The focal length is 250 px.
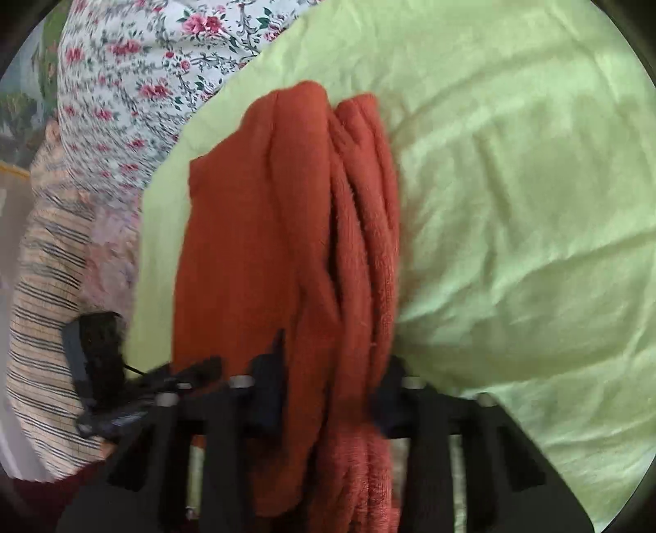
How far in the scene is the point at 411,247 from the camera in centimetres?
11.0

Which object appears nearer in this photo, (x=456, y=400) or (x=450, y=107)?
(x=456, y=400)

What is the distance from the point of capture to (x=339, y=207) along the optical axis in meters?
0.099

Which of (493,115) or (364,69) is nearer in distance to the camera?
(493,115)

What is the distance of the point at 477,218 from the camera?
88 mm

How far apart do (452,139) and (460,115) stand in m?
0.015

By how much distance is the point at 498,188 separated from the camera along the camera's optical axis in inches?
3.19

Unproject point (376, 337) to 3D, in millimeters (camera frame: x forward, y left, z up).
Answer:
(91, -19, -24)

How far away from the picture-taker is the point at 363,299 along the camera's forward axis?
0.092m

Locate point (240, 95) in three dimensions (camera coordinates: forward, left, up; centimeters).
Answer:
(22.9, 9.9, 20.4)

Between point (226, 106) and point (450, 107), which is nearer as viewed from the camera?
point (450, 107)

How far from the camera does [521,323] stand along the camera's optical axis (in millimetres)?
70

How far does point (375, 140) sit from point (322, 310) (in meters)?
0.085

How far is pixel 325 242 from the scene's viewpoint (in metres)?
0.099

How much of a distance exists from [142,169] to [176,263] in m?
0.321

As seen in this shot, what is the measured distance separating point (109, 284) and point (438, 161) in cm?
85.4

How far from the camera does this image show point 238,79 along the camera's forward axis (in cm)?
22.5

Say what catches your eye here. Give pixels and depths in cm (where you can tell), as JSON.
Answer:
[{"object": "green sheet", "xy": [513, 205], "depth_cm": 7.7}, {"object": "striped peach cloth", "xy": [45, 287]}]
